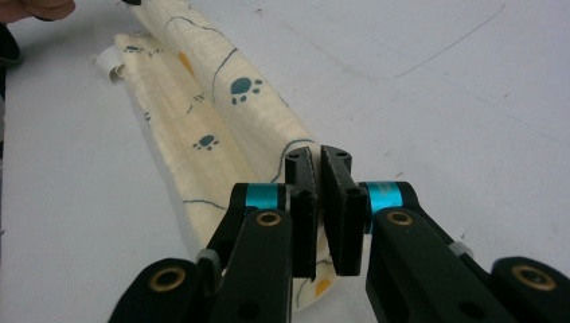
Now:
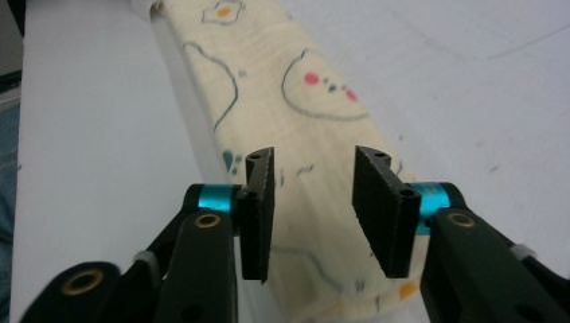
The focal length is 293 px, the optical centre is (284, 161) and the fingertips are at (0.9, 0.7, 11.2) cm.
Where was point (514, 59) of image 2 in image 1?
[416, 75]
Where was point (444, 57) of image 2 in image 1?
[359, 81]
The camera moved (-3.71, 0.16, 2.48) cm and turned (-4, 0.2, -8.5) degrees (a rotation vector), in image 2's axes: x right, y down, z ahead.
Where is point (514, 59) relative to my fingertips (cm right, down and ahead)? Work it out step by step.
Match in image 1: (416, 75)
Lens distortion: small
Corrected for the turn = (416, 75) rotated by (4, -0.2, 8.5) degrees = (431, 74)
Parallax in x = 431 − 514 = -83 px
Pixels from centre = 431 − 284 = 147 px
Depth = (focal length × move right − pixels from centre × move ahead) ÷ parallax = (293 × (-3.71) − 147 × 2.48) ÷ (-83) = (-1087.03 − 364.56) ÷ (-83) = -1451.59 ÷ (-83) = 17.5 cm
Right of the camera = (x − centre x) × depth ÷ focal length = (514 − 284) × 17.5 ÷ 293 = 13.7 cm
Down from the camera = (y − centre y) × depth ÷ focal length = (59 − 161) × 17.5 ÷ 293 = -6.1 cm
Offset = (right, down, depth) − fingertips = (13.7, -6.1, 17.5) − (0.9, 0.7, 11.2) = (12.8, -6.8, 6.3) cm
Between the fingers? no
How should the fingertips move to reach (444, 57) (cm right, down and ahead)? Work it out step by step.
Match in image 1: (359, 81)
Lens distortion: small
Corrected for the turn = (359, 81) rotated by (4, -0.2, 8.5) degrees = (372, 71)
Parallax in x = 372 − 444 = -72 px
Pixels from centre = 372 − 284 = 88 px
Depth = (focal length × move right − pixels from centre × move ahead) ÷ parallax = (293 × (-3.71) − 88 × 2.48) ÷ (-72) = (-1087.03 − 218.24) ÷ (-72) = -1305.27 ÷ (-72) = 18.1 cm
Right of the camera = (x − centre x) × depth ÷ focal length = (444 − 284) × 18.1 ÷ 293 = 9.9 cm
Down from the camera = (y − centre y) × depth ÷ focal length = (57 − 161) × 18.1 ÷ 293 = -6.4 cm
Offset = (right, down, depth) − fingertips = (9.9, -6.4, 18.1) − (0.9, 0.7, 11.2) = (9.0, -7.1, 6.9) cm
Between the fingers? no
